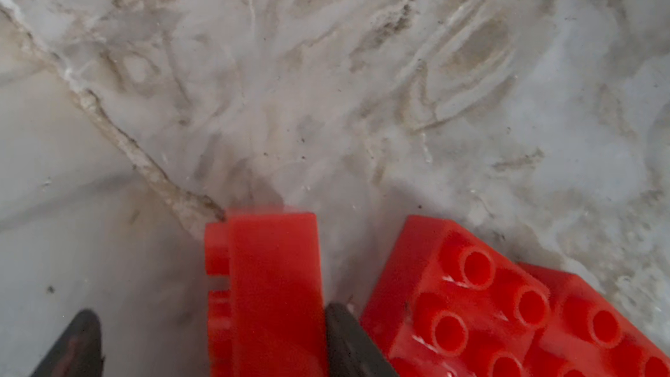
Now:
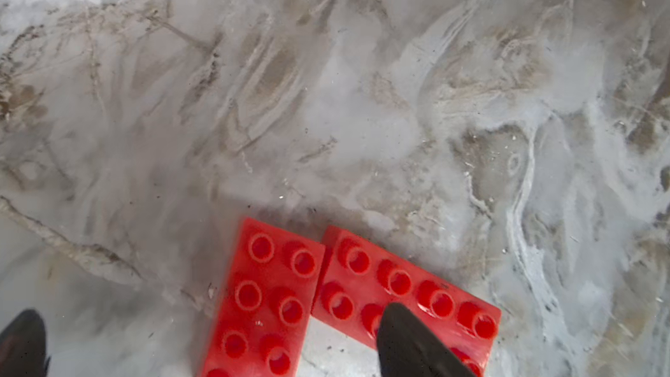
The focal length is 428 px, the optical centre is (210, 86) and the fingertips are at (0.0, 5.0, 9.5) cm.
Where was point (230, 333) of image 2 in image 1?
out of view
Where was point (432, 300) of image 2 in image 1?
out of view
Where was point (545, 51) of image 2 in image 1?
out of view
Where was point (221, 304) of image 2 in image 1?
[390, 332]
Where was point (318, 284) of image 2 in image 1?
[532, 344]
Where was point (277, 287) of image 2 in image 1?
[483, 332]
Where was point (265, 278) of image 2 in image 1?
[470, 314]
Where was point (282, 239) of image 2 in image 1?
[494, 264]
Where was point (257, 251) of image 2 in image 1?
[468, 270]
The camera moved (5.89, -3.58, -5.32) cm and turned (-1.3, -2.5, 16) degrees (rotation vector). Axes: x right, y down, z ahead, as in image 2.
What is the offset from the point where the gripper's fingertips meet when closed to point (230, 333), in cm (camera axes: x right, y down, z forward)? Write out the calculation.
Same point in image 1: out of view, so can't triangulate
Depth ≈ 15.0 cm
Right of the camera ≈ 0.7 cm
Down from the camera ≈ 8.1 cm
From the fingertips = (right, down, depth) - fingertips = (0.7, 8.1, 15.0) - (0.0, 5.0, 9.5) = (0.7, 3.1, 5.5) cm
Between the fingers? no
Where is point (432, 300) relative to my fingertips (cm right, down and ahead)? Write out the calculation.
Same point in image 1: out of view, so can't triangulate
Depth ≈ 15.6 cm
Right of the camera ≈ 8.1 cm
Down from the camera ≈ 7.3 cm
From the fingertips = (right, down, depth) - fingertips = (8.1, 7.3, 15.6) - (0.0, 5.0, 9.5) = (8.1, 2.3, 6.1) cm
Between the fingers? no
